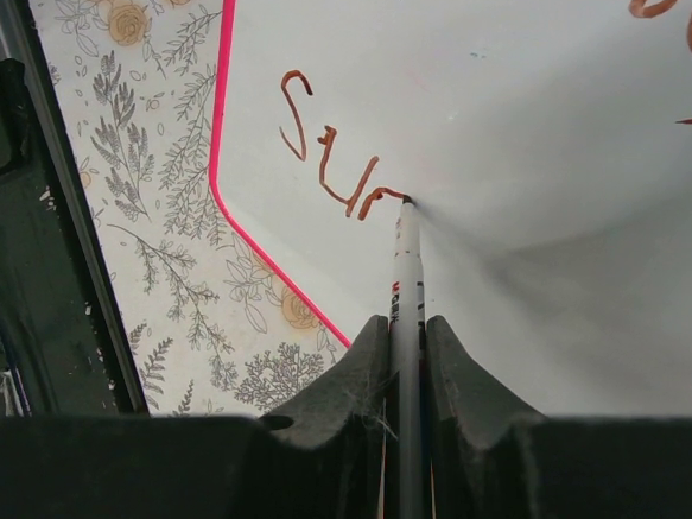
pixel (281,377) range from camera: 312 mm
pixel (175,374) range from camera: 329 mm
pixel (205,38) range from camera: 333 mm
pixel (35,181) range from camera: 358 mm
